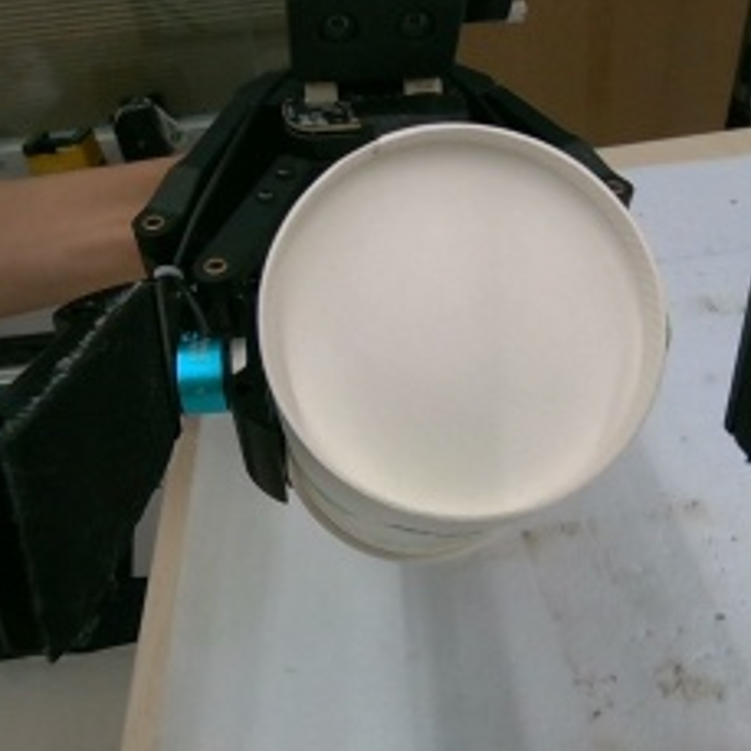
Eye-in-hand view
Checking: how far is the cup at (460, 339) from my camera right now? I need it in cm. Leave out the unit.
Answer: 10.0
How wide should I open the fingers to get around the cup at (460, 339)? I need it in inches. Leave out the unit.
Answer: 2.3
